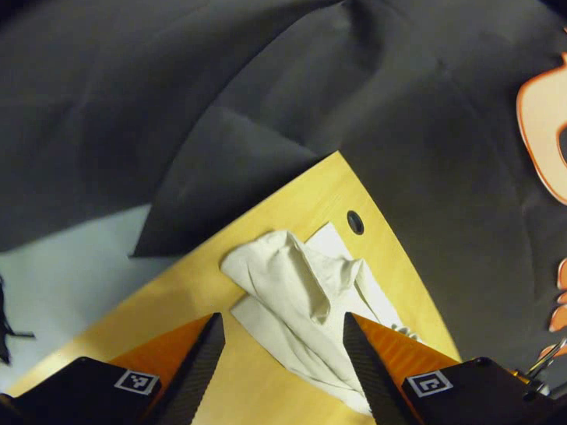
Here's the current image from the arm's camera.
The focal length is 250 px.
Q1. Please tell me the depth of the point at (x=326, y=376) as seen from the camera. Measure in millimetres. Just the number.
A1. 218

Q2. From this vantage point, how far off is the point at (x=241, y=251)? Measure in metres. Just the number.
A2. 0.24

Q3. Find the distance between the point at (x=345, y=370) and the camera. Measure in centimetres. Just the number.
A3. 22

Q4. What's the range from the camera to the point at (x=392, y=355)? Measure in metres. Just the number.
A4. 0.09

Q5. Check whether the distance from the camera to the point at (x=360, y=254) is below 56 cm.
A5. yes

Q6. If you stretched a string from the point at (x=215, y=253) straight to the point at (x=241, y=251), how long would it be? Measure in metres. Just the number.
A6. 0.03

